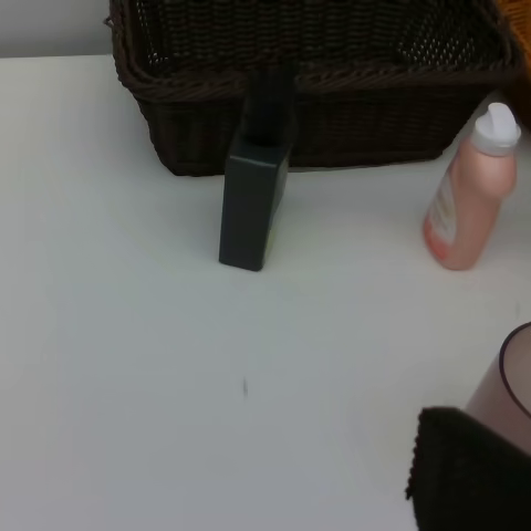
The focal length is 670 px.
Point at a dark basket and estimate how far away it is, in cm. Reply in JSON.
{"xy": [396, 72], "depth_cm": 47.4}
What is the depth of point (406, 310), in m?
0.465
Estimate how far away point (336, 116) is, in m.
0.503
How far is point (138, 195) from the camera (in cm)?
53.5
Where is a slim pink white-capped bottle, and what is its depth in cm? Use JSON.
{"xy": [480, 177], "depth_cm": 42.5}
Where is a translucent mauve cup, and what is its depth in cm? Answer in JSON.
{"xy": [500, 404], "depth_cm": 32.9}
